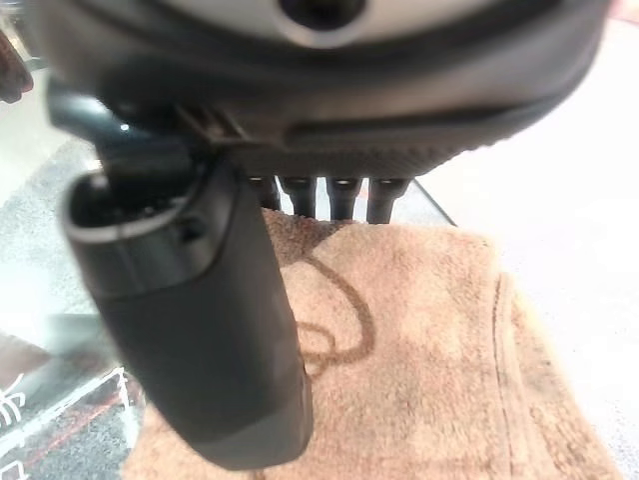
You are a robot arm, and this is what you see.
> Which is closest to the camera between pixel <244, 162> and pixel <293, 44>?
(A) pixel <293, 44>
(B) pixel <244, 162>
(A)
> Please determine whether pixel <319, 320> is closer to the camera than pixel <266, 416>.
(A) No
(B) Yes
(A)
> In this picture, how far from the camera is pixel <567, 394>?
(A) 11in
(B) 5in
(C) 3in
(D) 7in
(B)
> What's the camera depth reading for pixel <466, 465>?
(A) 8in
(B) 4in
(B)
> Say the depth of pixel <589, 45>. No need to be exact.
2in
